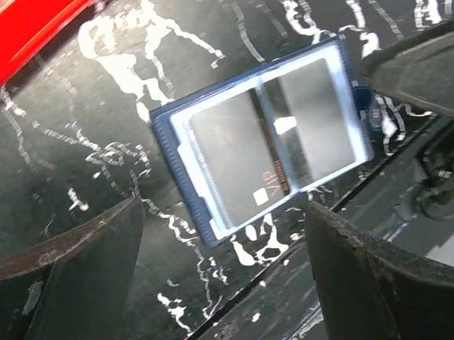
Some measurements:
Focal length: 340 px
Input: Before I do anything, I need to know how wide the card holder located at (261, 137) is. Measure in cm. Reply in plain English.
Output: A grasp on the card holder located at (261, 137) requires a jaw opening of about 9.8 cm.
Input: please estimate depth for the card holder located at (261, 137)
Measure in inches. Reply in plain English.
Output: The card holder located at (261, 137) appears at a camera distance of 9.5 in.
